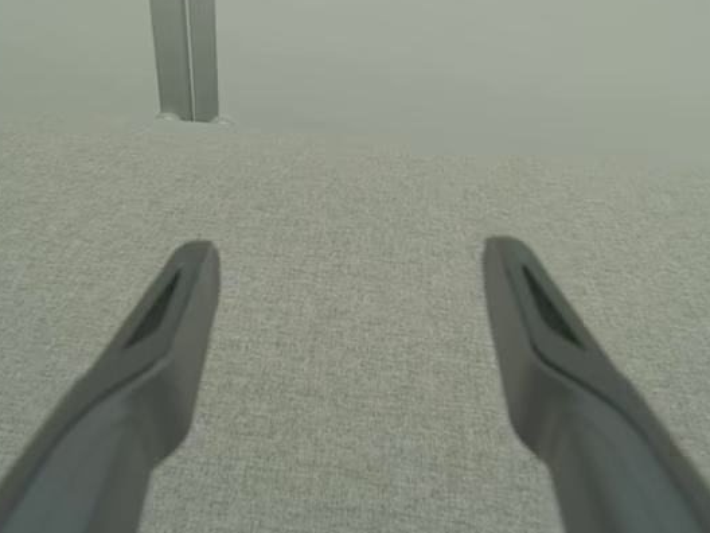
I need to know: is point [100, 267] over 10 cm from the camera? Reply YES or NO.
YES
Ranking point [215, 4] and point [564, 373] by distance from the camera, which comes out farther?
point [215, 4]
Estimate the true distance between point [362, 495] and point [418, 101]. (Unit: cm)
59.6 cm
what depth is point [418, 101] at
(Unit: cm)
75.5 cm
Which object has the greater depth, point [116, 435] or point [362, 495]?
point [362, 495]
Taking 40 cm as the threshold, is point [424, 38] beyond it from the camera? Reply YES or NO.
YES
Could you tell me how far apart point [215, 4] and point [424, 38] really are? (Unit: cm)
23.5 cm
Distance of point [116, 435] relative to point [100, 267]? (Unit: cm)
24.8 cm
